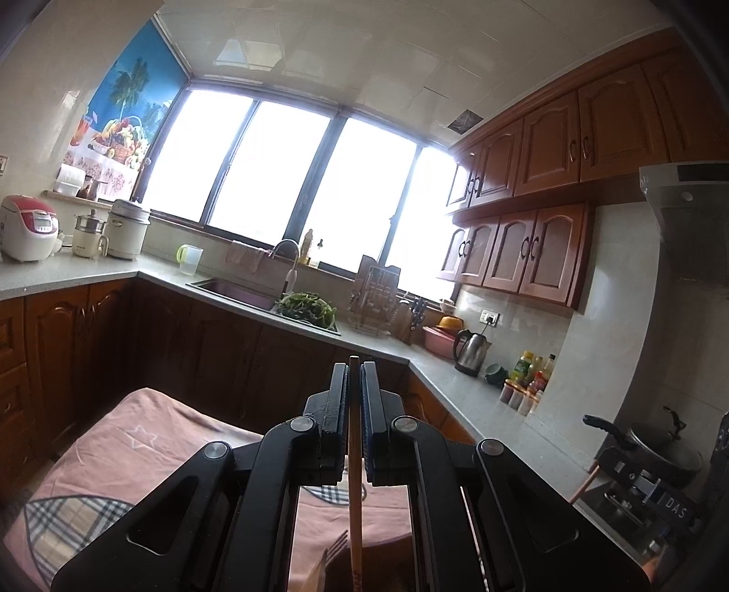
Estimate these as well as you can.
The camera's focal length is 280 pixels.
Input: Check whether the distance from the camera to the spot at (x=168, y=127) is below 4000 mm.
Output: yep
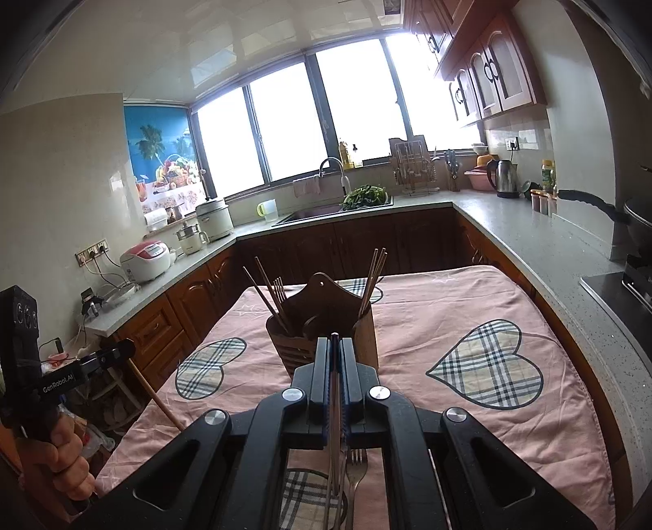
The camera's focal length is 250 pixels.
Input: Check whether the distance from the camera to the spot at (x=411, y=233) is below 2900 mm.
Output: yep
